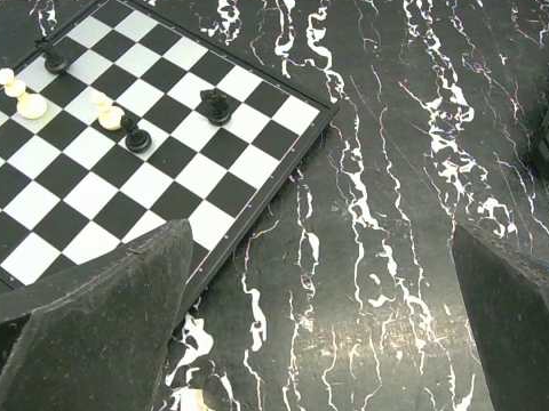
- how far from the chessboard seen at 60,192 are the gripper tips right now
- 35.5 cm
